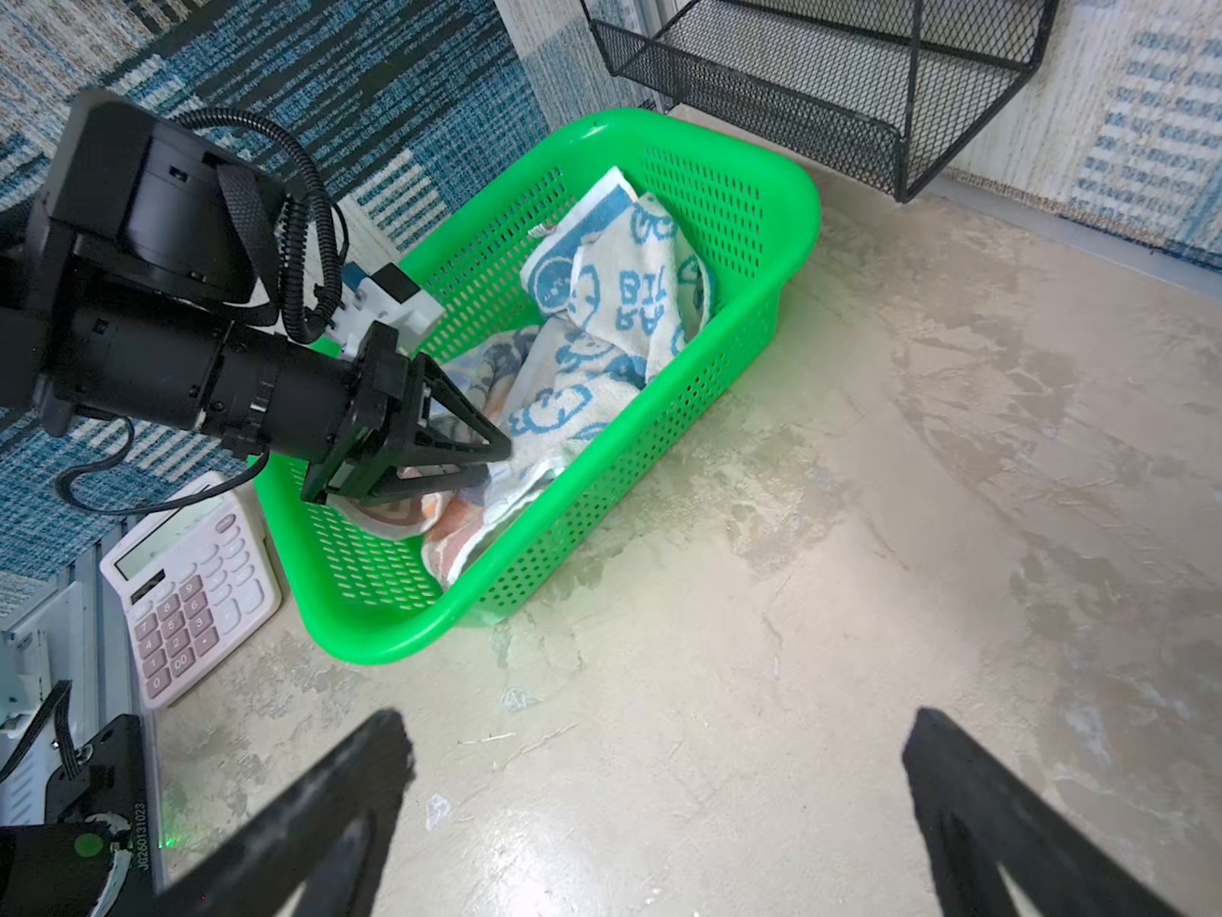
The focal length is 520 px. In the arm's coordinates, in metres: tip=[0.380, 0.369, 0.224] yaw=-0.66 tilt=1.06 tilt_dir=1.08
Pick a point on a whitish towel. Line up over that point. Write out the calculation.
Whitish towel: pixel (629, 302)
Going straight down, the gripper lands at: (766, 784)
Offset right in the picture ≈ -0.063 m
Offset up in the picture ≈ 0.293 m
Picture right, in the arm's axes = (cos(yaw), sin(yaw)) = (cos(-0.66), sin(-0.66)) = (0.790, -0.613)
Picture up, in the arm's axes = (-sin(yaw), cos(yaw)) = (0.613, 0.790)
Move = offset right × picture right + offset up × picture up = -0.063 × (0.790, -0.613) + 0.293 × (0.613, 0.790) = (0.130, 0.270) m
Target = tip + move = (0.380, 0.369) + (0.130, 0.270) = (0.510, 0.639) m
Distance to move = √(0.130² + 0.270²) = 0.300 m
Lined up before moving (within 0.02 m)? 0.300 ≥ 0.02, so no
